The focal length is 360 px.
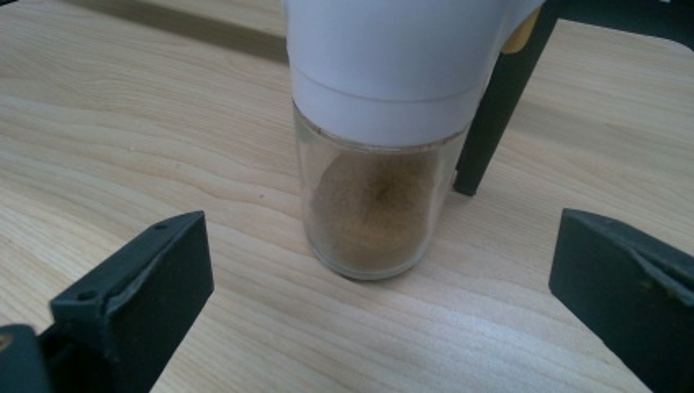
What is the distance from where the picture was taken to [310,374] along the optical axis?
0.126m

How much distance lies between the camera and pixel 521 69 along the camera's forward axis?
133 mm

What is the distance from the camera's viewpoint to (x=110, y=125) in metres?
0.198

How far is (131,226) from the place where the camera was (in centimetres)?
15.8

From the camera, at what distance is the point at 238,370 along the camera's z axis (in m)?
0.128

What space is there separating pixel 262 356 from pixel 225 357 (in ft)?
0.046

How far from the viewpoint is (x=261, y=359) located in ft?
0.423

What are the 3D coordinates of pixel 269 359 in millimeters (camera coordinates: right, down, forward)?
(-28, 59, 129)

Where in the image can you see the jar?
(374,203)

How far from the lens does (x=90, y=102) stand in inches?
8.25

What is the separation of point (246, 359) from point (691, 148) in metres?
0.276

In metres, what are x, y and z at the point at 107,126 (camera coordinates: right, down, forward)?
(-0.133, -0.038, 0.197)

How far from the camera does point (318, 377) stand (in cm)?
12.6
